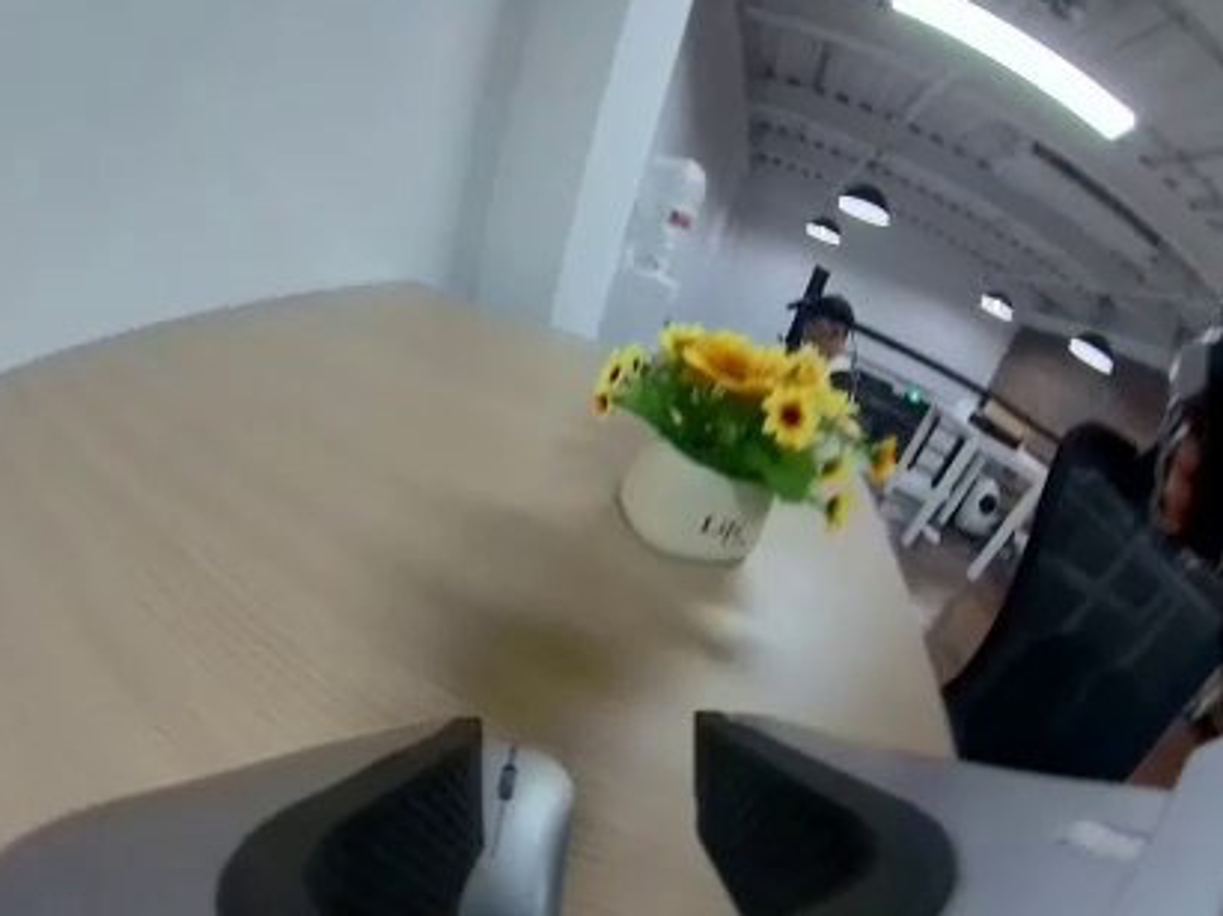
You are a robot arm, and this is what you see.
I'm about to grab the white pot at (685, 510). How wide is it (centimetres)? roughly 7.1 centimetres
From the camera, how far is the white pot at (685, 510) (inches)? roughly 13.2 inches
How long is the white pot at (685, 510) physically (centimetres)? roughly 11.8 centimetres
